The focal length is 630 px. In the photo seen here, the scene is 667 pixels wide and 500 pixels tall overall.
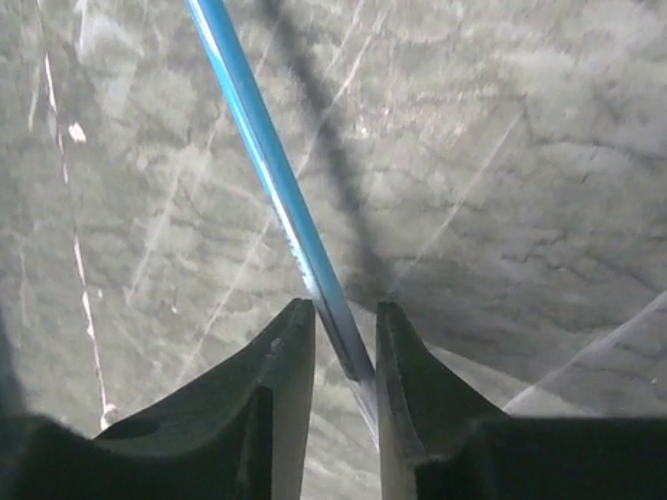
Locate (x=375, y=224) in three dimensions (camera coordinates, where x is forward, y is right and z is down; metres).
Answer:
(0.142, 0.010, -0.006)

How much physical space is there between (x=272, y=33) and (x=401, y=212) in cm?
4.7

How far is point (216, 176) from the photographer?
0.533 feet

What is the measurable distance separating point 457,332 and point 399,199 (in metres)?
0.034

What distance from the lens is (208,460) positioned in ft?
0.194

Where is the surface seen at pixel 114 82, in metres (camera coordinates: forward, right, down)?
(0.167, -0.058, -0.044)

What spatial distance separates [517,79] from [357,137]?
1.47 inches

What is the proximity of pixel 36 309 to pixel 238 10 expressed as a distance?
0.170 metres

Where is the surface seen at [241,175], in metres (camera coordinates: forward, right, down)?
(0.158, -0.023, -0.019)

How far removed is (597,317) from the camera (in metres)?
0.123

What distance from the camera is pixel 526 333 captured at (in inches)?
5.27

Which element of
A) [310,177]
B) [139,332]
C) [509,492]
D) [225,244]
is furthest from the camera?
[139,332]

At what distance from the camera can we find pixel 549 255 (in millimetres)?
122

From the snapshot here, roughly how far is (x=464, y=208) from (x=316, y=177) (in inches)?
1.44

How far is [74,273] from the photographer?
22.5cm

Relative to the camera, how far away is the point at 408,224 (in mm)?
137

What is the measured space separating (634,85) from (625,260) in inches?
1.30

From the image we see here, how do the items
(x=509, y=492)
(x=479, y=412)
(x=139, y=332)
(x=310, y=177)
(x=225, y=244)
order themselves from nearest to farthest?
1. (x=509, y=492)
2. (x=479, y=412)
3. (x=310, y=177)
4. (x=225, y=244)
5. (x=139, y=332)

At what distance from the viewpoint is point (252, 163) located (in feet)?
0.457

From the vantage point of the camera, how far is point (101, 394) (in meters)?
0.257

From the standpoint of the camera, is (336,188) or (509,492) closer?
(509,492)

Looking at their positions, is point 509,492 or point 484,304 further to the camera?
point 484,304
